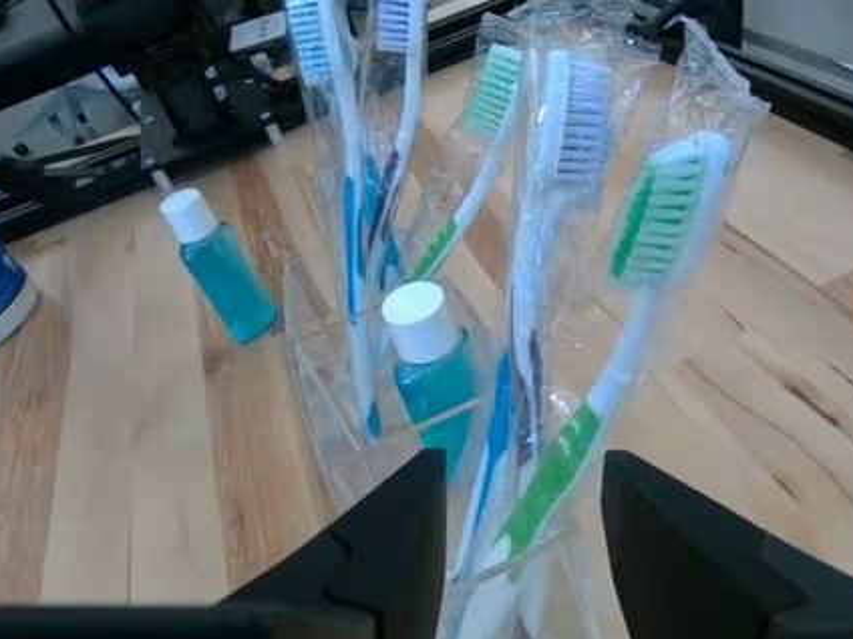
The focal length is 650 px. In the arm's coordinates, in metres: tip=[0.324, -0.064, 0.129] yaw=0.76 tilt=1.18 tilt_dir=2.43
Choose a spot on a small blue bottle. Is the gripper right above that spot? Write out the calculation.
Small blue bottle: at (419, 346)
Where the gripper would land: below the image
Gap right in the image ≈ -0.040 m
Gap up in the image ≈ 0.104 m
Image right, in the arm's axes = (cos(yaw), sin(yaw)) = (cos(0.76), sin(0.76)) = (0.725, 0.689)
Image up, in the arm's axes = (-sin(yaw), cos(yaw)) = (-0.689, 0.725)
Move = gap right × image right + gap up × image up = -0.040 × (0.725, 0.689) + 0.104 × (-0.689, 0.725) = (-0.101, 0.048) m
New position = tip + move = (0.324, -0.064) + (-0.101, 0.048) = (0.223, -0.016) m
Distance to move = √((-0.101)² + 0.048²) = 0.112 m
Lined up (within 0.02 m)? 0.112 ≥ 0.02, so no
